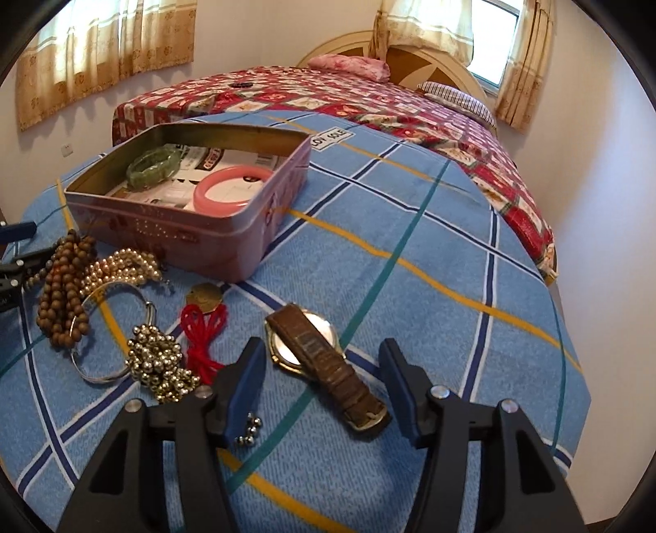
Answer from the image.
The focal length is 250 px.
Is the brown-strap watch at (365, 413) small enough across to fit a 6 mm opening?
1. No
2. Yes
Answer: 1
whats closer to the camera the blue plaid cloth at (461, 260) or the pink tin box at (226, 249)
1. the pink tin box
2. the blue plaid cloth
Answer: 1
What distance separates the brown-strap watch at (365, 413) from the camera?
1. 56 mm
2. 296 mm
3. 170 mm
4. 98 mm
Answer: 4
